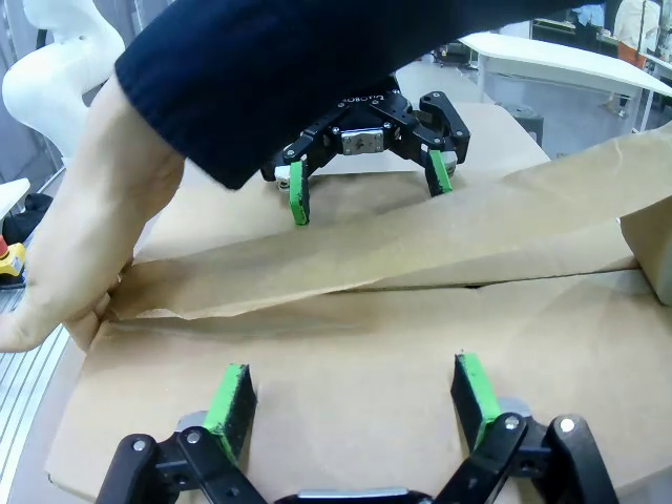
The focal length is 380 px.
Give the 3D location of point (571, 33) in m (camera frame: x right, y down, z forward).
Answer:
(3.506, -3.449, 4.304)

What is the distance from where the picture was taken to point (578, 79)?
46.24 inches

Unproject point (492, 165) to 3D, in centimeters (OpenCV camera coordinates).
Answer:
(20.8, -13.0, 48.3)

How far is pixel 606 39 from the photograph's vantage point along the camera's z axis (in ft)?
12.765

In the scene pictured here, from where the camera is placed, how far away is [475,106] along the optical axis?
0.677 m

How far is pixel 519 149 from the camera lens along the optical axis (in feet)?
1.730

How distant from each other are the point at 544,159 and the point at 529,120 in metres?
1.706

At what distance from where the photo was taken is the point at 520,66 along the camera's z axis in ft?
3.880

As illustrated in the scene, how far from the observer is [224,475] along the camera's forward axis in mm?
84

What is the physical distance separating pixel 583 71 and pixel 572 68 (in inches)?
1.98

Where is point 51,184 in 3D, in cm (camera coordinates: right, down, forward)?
(-237.0, -62.1, 245.2)

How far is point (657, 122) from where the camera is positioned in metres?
2.898

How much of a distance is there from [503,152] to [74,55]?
676 mm

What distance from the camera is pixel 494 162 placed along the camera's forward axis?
493mm

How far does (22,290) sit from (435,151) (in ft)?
2.486

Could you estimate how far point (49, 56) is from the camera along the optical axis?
1.237 feet
